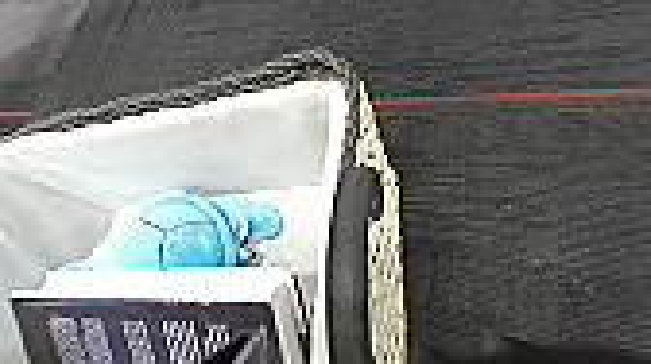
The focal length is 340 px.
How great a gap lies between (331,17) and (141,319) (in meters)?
0.433

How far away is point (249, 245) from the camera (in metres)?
0.351

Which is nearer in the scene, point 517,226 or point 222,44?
point 517,226

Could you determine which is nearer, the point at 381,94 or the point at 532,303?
the point at 532,303

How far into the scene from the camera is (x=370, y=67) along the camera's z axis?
0.416 metres

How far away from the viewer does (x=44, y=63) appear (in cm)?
75.0

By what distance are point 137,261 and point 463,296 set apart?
0.924 feet

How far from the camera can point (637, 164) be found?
275 millimetres

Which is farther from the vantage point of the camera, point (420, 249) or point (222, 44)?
point (222, 44)

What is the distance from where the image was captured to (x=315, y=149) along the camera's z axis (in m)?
0.280

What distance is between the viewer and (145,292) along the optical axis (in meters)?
0.233

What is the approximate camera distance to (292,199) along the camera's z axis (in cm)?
35.5

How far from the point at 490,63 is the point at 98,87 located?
0.652 m

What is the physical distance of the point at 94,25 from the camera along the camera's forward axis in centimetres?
73.2

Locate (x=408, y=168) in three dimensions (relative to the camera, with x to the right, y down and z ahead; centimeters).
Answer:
(9.5, -1.7, 34.8)

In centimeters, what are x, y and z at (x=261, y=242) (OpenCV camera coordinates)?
(-5.6, 5.9, 35.0)

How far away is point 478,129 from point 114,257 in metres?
0.364
